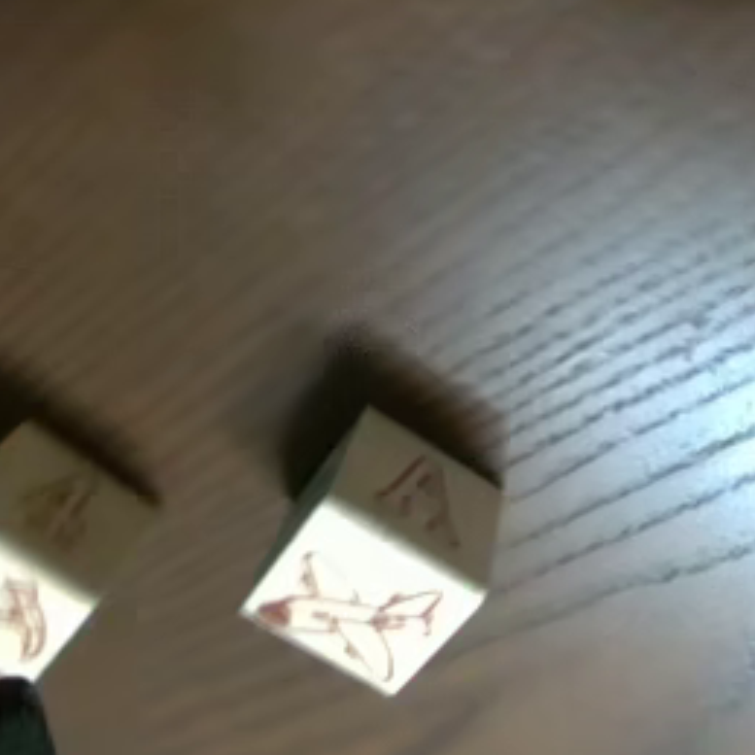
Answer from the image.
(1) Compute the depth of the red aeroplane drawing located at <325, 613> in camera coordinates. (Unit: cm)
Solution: 15.2
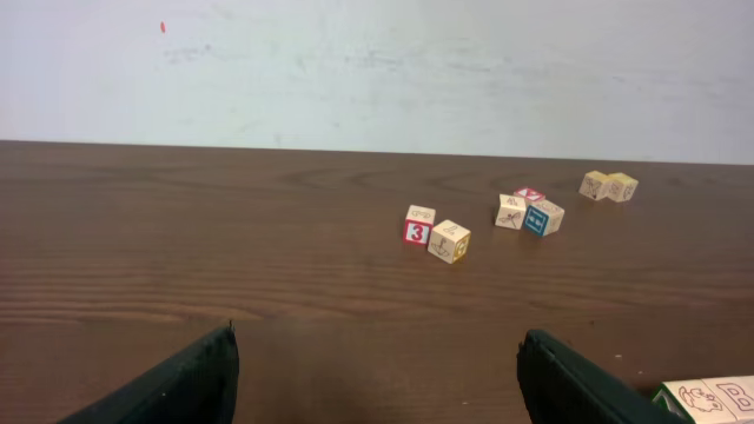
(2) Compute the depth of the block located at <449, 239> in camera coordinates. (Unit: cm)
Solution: 38.2
